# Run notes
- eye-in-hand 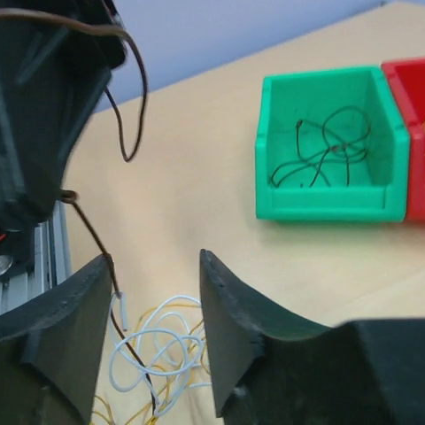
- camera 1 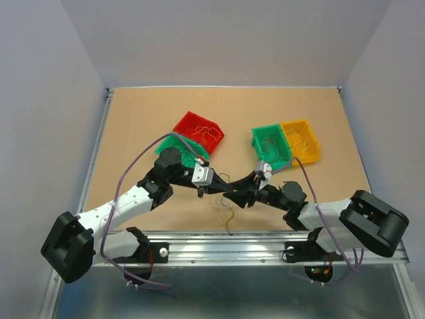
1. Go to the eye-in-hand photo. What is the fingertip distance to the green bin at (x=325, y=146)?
32.9 centimetres
